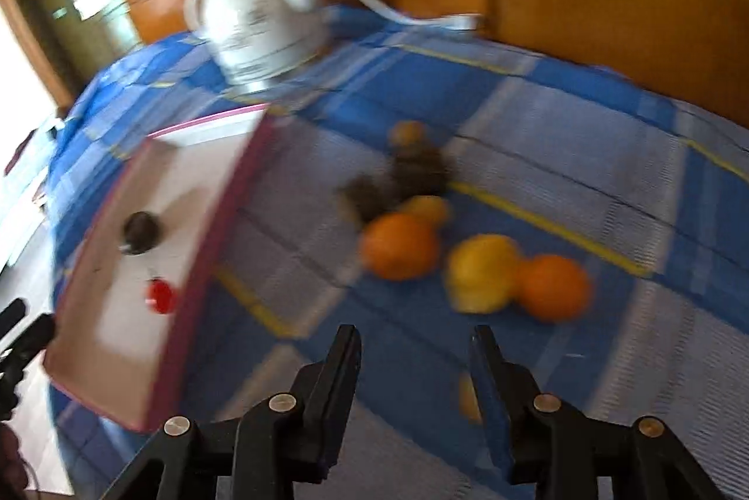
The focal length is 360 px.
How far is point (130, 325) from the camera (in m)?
0.219
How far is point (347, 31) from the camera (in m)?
0.447
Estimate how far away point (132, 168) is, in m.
0.314
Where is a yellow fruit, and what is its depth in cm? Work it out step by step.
Position in the image: (483, 274)
Edge pixels: (483, 234), (483, 313)
Size in pixels = 313 - 234 = 79 px
True size ≈ 4.5 cm
Distance from the camera = focal length × true size / size in pixels = 360 × 4.5 / 79 = 20.5 cm
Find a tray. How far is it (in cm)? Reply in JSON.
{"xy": [211, 233], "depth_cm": 23.2}
